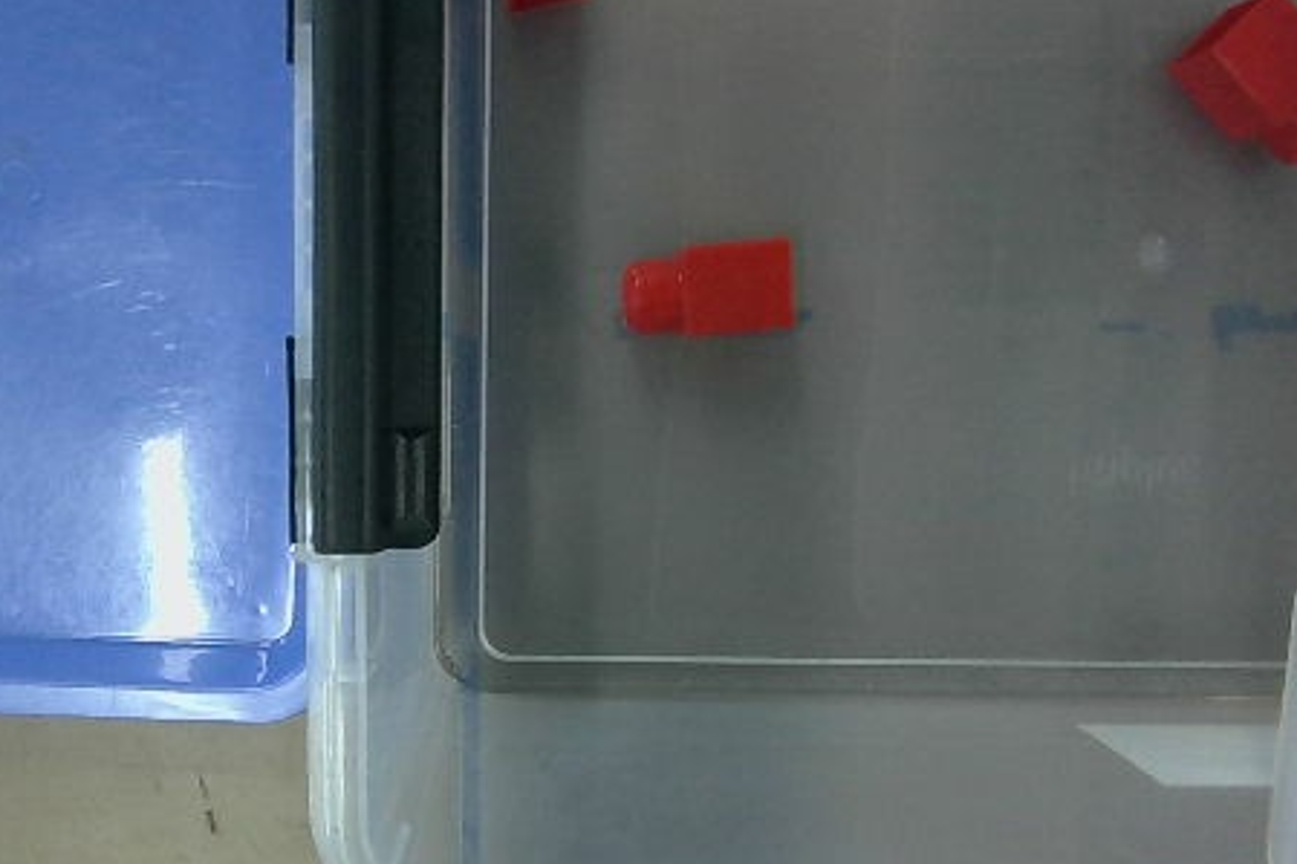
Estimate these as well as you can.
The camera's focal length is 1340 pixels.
[INFO] gripper opening for the red block seen at (720,287) (inches): 1.2
[INFO] max dimension of the red block seen at (720,287) (inches): 2.3
